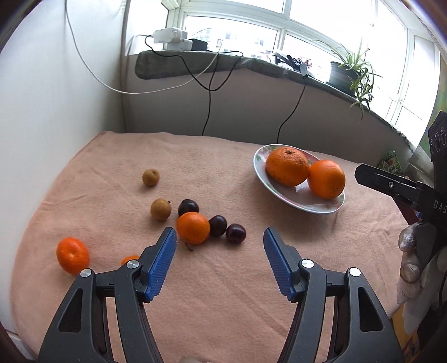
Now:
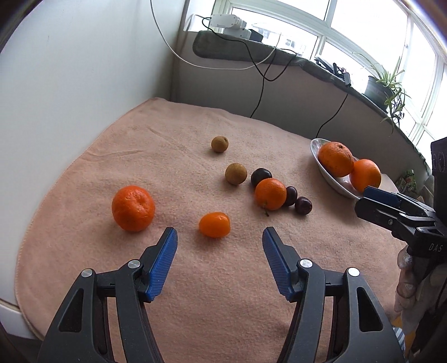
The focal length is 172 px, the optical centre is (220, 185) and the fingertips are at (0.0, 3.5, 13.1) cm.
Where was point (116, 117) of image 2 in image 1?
[67, 161]
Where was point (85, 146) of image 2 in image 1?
[42, 197]
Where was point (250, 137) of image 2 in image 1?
[188, 160]
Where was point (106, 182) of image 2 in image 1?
[57, 231]
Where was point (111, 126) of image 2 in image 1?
[62, 172]
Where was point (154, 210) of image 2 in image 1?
[88, 255]
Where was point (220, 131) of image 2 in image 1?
[156, 160]
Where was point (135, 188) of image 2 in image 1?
[69, 240]
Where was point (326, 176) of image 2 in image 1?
[270, 191]
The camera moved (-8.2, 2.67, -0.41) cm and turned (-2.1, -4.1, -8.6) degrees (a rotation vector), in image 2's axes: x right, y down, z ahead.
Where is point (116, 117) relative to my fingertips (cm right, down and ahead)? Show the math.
Same point in image 1: (67, 161)
Lens distortion: too large to triangulate
Estimated depth ≈ 24.8 cm
Right of the camera ≈ -18.4 cm
Down from the camera ≈ -12.1 cm
Offset = (right, down, depth) - fingertips = (-18.4, -12.1, 24.8) - (0.0, 3.5, 13.1) = (-18.4, -15.6, 11.7) cm
If I closed now, would that point be between the fingertips? no
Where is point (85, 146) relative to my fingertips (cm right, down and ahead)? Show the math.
Same point in image 1: (42, 197)
Lens distortion: too large to triangulate
Estimated depth ≈ 18.5 cm
Right of the camera ≈ -19.3 cm
Down from the camera ≈ -5.6 cm
Offset = (right, down, depth) - fingertips = (-19.3, -5.6, 18.5) - (0.0, 3.5, 13.1) = (-19.3, -9.1, 5.4) cm
If I closed now, would that point be between the fingertips? no
